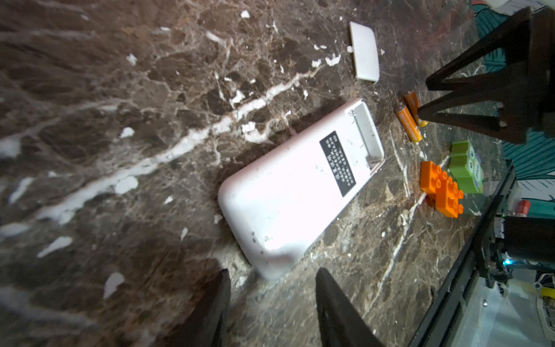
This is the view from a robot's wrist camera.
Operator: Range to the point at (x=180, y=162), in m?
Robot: About 0.093m from the camera.
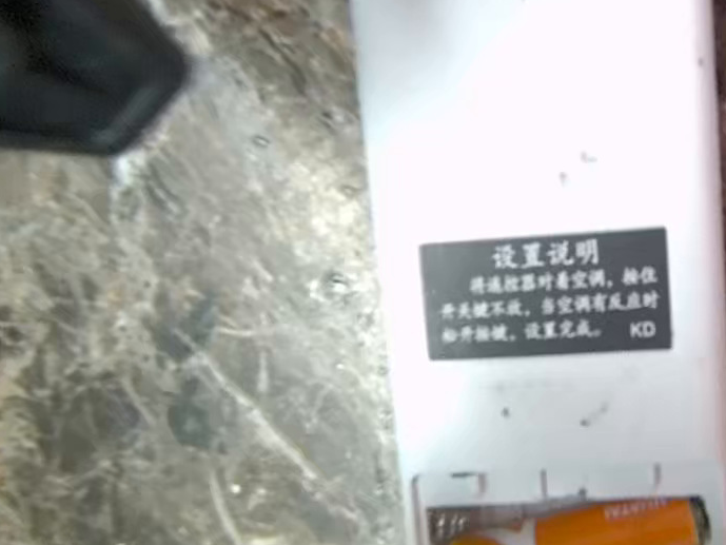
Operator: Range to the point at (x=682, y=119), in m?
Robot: About 0.093m from the camera.
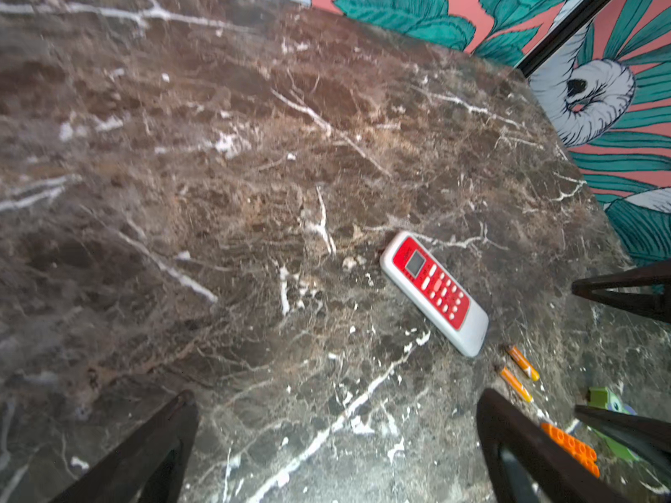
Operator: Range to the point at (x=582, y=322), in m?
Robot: About 0.405m from the camera.
